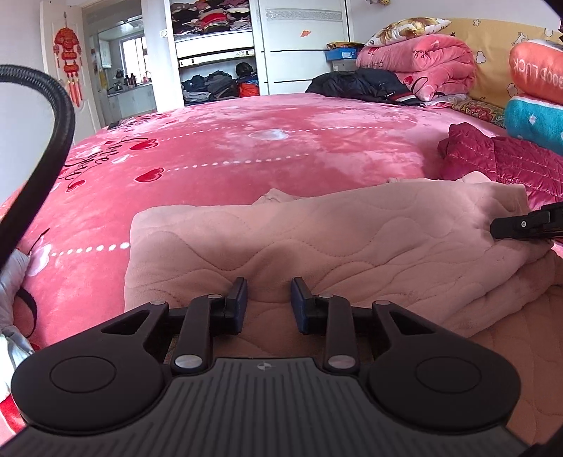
### Is the camera closer to pixel (309, 108) than to pixel (366, 24)? Reply YES or NO.
YES

### Is distance camera to the pink bedspread located at (246, 155) smaller than 0.6 m? Reply YES or NO. Write 'NOT_FOUND' for anything that's not in the picture.
YES

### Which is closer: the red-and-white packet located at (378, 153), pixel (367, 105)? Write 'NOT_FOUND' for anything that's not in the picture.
NOT_FOUND

